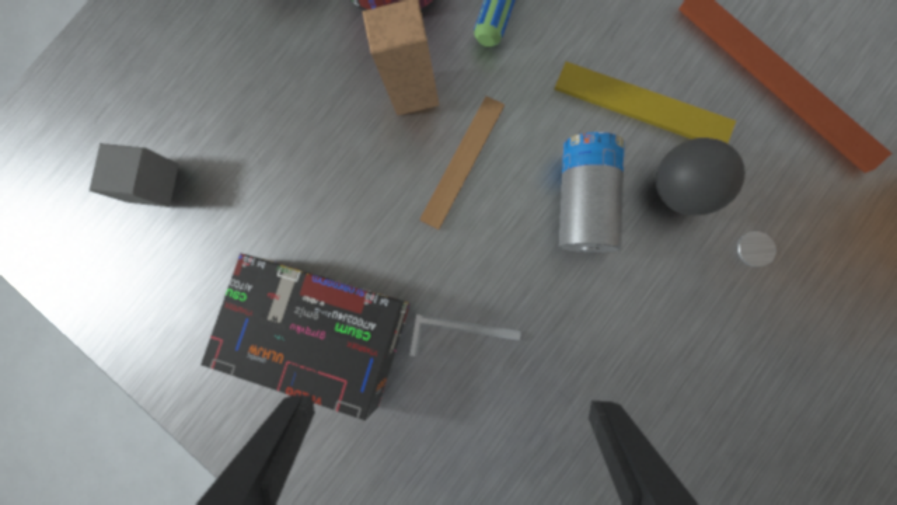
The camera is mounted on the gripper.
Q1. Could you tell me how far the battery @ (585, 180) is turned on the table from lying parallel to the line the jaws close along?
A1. 86 degrees.

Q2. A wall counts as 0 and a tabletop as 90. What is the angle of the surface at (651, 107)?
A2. 90 degrees.

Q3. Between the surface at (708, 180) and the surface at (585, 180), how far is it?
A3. 2.3in.

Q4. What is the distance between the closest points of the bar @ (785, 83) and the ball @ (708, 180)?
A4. 2.5in.

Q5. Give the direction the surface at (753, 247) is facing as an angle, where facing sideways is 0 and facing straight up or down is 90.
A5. 90 degrees.

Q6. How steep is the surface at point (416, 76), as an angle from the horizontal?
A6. 90 degrees.

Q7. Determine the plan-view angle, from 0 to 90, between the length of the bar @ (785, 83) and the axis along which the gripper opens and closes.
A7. 48 degrees.

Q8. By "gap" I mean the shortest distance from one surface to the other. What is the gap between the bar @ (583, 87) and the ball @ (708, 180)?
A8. 0.6in.

